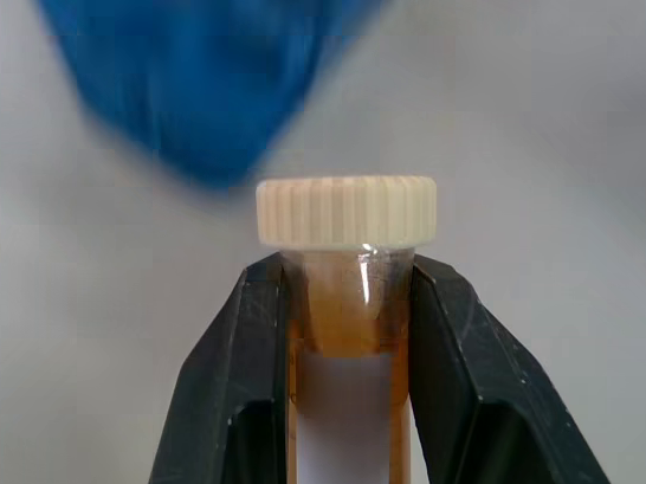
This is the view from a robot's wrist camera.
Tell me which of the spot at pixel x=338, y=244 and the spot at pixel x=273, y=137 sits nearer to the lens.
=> spot at pixel x=338, y=244
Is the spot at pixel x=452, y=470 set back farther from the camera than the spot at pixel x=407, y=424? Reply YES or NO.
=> NO
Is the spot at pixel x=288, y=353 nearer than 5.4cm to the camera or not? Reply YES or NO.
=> NO
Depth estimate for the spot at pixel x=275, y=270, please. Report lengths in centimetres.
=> 8.6
